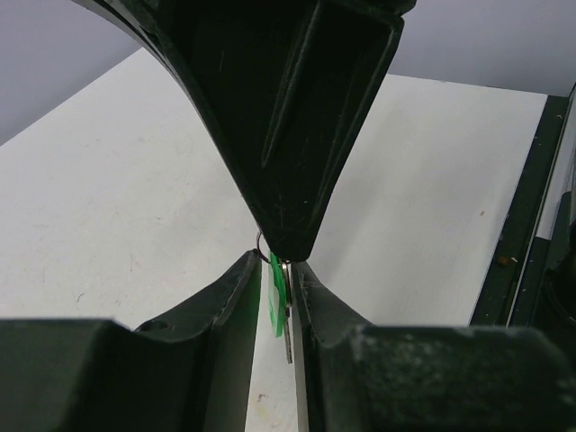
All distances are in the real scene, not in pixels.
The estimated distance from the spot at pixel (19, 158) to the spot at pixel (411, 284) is 576 millimeters.
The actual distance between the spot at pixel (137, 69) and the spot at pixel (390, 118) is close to 480 millimeters.
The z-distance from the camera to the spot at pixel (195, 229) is 365 millimeters.
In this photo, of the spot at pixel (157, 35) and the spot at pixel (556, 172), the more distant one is the spot at pixel (556, 172).
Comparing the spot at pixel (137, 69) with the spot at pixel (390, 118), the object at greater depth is the spot at pixel (137, 69).
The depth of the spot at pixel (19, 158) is 526 millimeters.
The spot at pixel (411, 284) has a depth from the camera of 280 millimeters.
